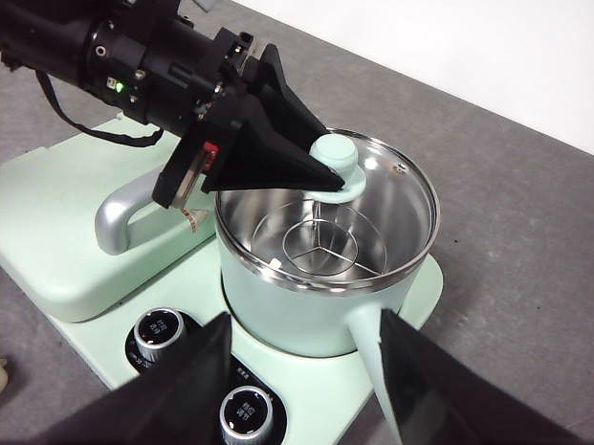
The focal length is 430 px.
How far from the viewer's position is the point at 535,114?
63.3 centimetres

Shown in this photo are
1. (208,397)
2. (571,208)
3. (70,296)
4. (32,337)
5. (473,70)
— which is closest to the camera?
(208,397)

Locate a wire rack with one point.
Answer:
(320, 245)

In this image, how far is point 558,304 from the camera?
16.78 inches

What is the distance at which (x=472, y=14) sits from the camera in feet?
2.022

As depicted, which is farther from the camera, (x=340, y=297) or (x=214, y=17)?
(x=214, y=17)

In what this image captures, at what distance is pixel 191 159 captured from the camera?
9.13 inches

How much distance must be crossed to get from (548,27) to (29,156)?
0.628 metres

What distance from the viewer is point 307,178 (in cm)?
26.0

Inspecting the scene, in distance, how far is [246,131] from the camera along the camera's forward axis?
0.234 metres

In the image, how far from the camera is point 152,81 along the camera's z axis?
0.748 ft

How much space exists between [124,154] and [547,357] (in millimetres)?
427

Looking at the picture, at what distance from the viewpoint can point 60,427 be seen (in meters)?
0.070

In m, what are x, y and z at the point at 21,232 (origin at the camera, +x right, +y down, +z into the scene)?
(-0.209, 0.007, 0.333)

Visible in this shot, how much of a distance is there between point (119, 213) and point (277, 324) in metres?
0.137

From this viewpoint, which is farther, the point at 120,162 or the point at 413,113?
the point at 413,113

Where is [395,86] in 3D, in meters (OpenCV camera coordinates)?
(0.160, -0.221, 0.700)

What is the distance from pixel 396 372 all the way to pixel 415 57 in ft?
2.289
